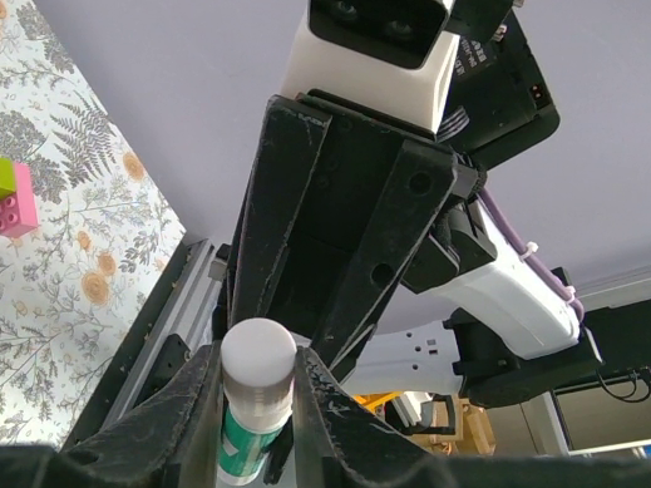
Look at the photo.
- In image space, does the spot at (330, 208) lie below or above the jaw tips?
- above
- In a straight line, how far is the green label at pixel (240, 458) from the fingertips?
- 4.9 cm
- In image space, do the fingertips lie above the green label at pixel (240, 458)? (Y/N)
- Y
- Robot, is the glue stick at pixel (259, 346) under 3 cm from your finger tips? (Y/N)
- Y
